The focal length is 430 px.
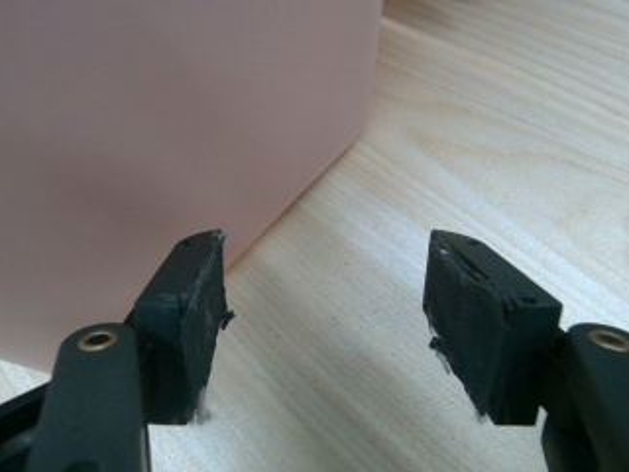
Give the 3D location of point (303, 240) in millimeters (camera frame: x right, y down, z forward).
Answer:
(-4, 2, 151)

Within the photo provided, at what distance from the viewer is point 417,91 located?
0.183m

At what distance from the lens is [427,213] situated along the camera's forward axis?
154 millimetres

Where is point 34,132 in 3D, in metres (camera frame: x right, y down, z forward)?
(-0.046, -0.017, 0.067)

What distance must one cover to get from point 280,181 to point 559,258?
94 mm

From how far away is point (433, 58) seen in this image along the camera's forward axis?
7.57 inches

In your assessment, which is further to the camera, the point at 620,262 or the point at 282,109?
the point at 620,262

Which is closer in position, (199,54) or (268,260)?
(199,54)

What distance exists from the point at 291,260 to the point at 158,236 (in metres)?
0.064

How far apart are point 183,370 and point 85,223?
0.040 meters

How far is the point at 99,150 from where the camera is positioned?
79mm

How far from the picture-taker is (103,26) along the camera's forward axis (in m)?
0.066

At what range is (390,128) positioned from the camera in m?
0.174

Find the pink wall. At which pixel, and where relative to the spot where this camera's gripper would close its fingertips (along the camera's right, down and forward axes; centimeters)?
(109, 136), offset (-4.1, -2.5, -3.4)

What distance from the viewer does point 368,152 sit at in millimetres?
168

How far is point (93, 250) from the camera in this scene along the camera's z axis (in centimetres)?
9.3

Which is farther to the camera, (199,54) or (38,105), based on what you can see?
(199,54)
